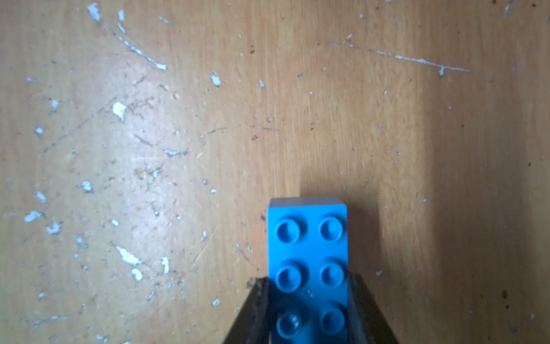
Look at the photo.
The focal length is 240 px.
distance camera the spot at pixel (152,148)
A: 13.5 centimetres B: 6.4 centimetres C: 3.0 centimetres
A
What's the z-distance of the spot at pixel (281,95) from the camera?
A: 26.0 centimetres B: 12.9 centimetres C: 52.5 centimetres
B
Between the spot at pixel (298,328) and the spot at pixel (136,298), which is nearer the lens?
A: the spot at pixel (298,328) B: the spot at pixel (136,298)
A
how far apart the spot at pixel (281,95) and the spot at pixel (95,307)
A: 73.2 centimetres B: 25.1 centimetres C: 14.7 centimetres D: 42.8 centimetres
C
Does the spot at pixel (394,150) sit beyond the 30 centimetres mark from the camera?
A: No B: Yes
A
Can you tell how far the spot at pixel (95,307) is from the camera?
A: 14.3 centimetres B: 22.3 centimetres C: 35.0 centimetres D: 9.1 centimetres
A
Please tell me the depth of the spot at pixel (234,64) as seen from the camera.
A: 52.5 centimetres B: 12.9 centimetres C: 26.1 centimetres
B
